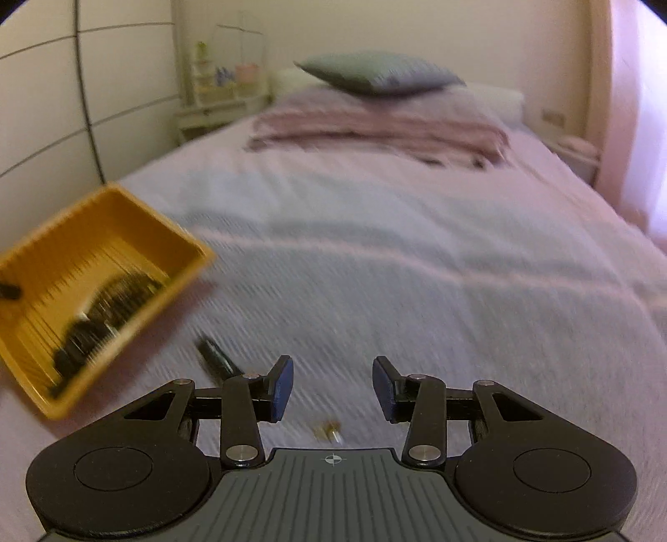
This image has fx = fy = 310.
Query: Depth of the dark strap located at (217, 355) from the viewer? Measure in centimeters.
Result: 26.8 cm
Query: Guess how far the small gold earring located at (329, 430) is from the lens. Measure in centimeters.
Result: 22.4 cm
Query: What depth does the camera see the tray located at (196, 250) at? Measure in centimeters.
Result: 35.5 cm
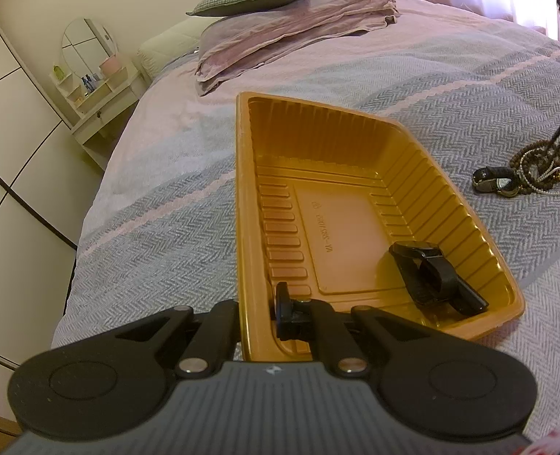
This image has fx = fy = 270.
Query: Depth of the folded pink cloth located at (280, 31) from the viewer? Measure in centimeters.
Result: 67.5 cm
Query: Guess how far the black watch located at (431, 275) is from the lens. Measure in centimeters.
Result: 18.1 cm
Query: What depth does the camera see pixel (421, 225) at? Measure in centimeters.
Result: 24.2 cm
